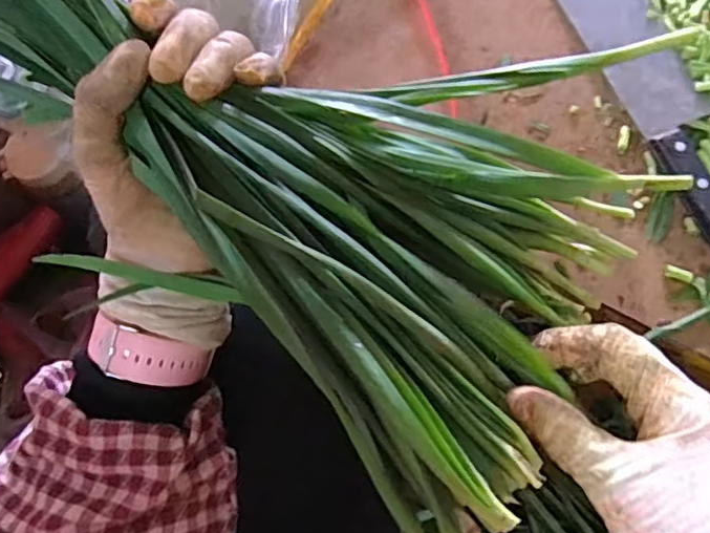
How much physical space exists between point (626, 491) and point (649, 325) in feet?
0.766

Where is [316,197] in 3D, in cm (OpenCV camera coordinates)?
(-1.7, -3.0, 26.2)

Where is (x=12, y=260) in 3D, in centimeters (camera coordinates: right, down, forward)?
(-40.2, -0.9, 71.1)

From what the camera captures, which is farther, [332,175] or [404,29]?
[404,29]

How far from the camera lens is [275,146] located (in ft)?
0.862

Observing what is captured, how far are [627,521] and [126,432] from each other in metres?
0.210

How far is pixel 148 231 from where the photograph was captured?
0.278m

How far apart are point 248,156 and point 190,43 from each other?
55 millimetres

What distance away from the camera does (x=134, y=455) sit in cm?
27.3

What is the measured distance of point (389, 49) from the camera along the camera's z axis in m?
0.527

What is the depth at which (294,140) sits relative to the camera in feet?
0.876

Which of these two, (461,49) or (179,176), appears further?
(461,49)

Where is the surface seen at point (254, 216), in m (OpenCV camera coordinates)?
(-0.043, -0.022, 0.258)

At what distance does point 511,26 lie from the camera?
1.766 ft

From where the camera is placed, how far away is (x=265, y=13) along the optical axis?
511 millimetres

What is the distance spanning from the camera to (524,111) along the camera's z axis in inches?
20.21

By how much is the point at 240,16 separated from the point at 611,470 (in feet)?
1.462

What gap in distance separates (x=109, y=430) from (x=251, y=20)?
1.230ft

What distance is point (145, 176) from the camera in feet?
0.865

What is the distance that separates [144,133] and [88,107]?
0.024m
